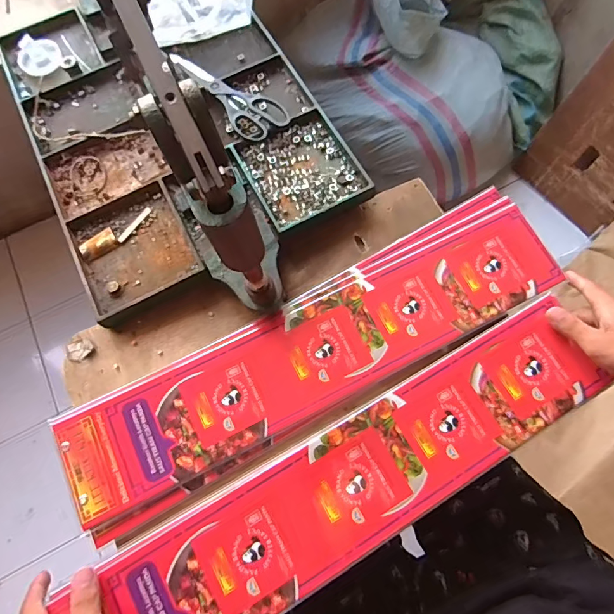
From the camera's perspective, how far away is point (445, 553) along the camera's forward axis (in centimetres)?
48.0

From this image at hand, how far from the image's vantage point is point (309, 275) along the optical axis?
50.9cm

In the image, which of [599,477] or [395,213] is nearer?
[395,213]

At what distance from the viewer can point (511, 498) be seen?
0.492m

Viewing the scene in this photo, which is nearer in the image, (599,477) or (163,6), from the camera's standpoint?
(163,6)

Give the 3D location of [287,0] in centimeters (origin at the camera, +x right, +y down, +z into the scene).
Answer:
(-5.2, -86.0, 118.2)

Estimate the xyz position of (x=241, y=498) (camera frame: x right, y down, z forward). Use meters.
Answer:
(-0.062, 0.182, 0.404)

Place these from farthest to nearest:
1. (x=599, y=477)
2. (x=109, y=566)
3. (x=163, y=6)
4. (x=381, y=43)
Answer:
(x=381, y=43) → (x=599, y=477) → (x=163, y=6) → (x=109, y=566)

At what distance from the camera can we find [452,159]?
1159mm

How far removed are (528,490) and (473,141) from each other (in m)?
0.967

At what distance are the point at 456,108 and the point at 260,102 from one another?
774 millimetres

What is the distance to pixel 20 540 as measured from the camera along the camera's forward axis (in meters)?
1.171

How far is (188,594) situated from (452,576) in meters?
0.280

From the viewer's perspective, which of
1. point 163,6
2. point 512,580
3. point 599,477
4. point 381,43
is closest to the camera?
point 512,580

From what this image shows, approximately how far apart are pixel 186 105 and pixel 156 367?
29.9cm

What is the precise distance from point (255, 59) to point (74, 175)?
30.0cm

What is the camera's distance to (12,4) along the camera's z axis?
0.769 meters

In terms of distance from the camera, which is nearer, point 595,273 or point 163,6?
point 163,6

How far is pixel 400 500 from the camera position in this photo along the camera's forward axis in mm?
400

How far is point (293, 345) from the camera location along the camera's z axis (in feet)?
1.532

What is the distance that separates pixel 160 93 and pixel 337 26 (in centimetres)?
114.9

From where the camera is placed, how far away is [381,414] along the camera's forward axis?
42.5 cm

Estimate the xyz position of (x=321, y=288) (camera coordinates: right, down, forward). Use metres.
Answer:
(0.017, -0.022, 0.492)
